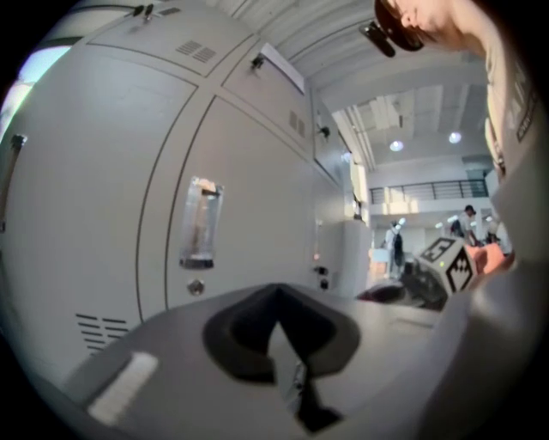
Depth to the handle near [201, 223], please.
Answer:
~0.144 metres.
Camera-to-surface at [187, 145] range?
Answer:
~0.130 metres.
Give me the depth of the surface at [350, 222].
Answer:
~0.550 metres.
The surface at [366, 131] and the surface at [174, 161]: which is further from the camera?
Answer:
The surface at [366, 131].
Depth-wise, the surface at [249, 142] or the surface at [352, 281]: which comes first?
Answer:
The surface at [249, 142].
